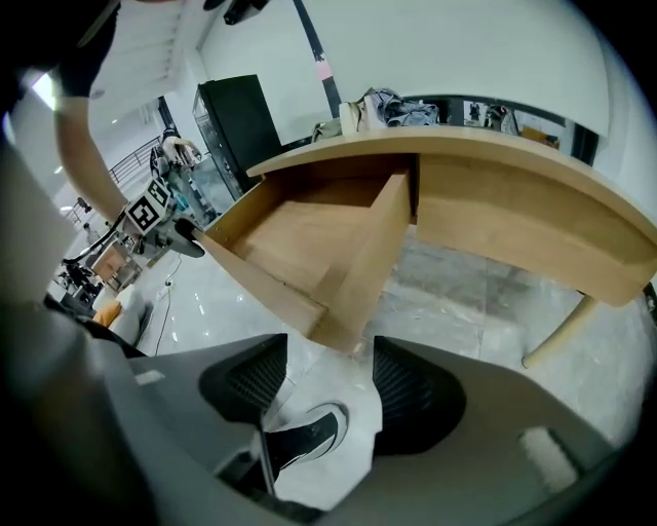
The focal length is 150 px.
If you stretched a string from point 324,388 straight to the drawer seen at 299,241, how long would it be? Answer in a sentence.
Between point 324,388 and the drawer seen at 299,241, the distance is 383 mm.
Find how much deeper point 324,388 is than point 301,282 in this image. Answer in a sentence.
The depth gap between point 301,282 and the farther point 324,388 is 137 mm.
which one closer to camera, the drawer seen at 299,241 or point 461,161? Answer in a sentence.
When the drawer seen at 299,241 and point 461,161 are compared by distance to the camera, the closer is point 461,161.
